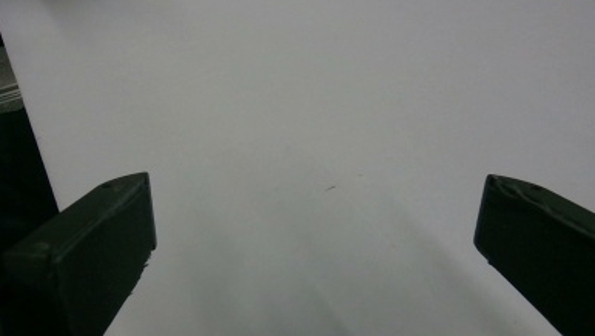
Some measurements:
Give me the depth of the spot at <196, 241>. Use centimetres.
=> 15.9
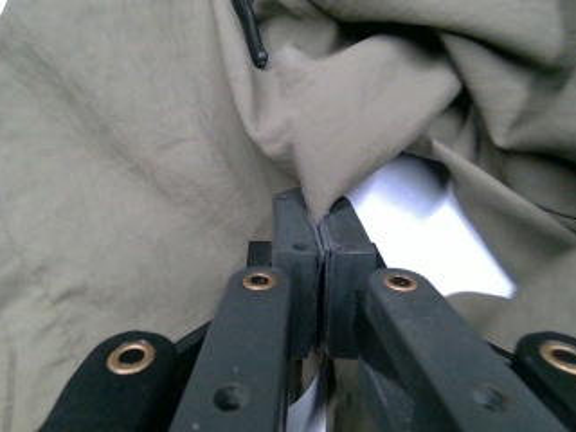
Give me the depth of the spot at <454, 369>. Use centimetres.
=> 5.4
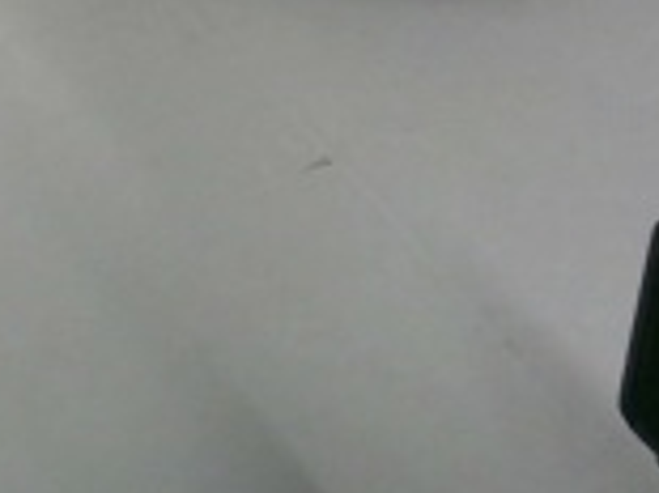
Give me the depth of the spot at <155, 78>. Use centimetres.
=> 17.2
